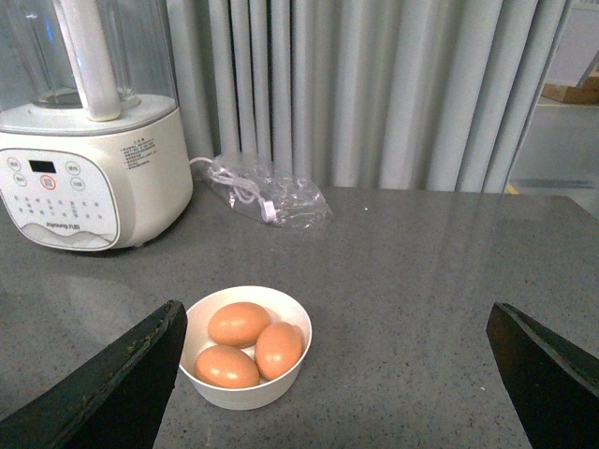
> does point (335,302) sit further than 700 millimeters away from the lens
No.
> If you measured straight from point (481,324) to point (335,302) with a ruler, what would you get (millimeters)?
158
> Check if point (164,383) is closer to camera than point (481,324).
Yes.
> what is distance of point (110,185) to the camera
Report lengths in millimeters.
425
